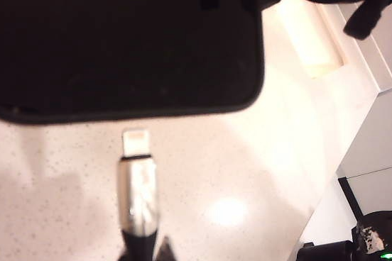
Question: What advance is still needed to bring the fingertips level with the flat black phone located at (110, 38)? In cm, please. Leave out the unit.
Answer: 1.1

